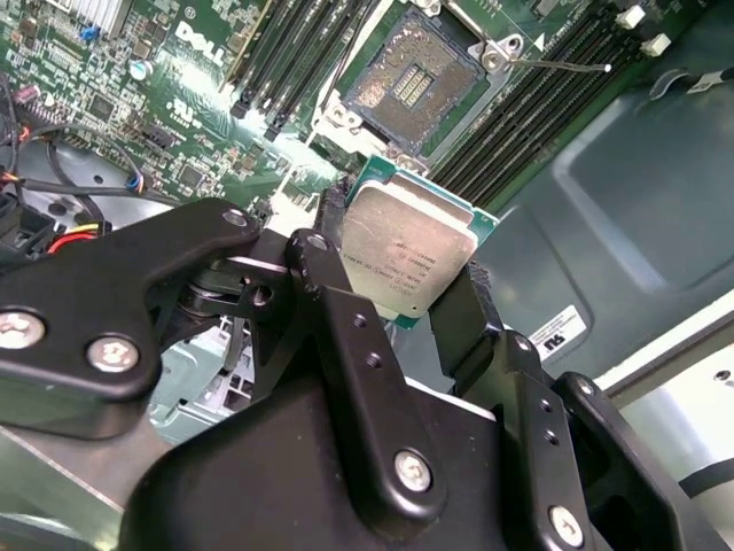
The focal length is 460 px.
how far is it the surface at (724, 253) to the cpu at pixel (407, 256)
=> 0.110m.
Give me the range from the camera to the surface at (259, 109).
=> 0.249m.
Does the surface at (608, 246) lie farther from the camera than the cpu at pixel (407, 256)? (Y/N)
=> Y.
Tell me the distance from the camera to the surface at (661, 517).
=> 0.086m.
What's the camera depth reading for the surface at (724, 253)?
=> 0.154m.
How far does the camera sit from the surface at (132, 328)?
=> 0.067m.
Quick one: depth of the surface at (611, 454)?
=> 0.100m.
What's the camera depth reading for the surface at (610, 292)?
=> 0.184m.
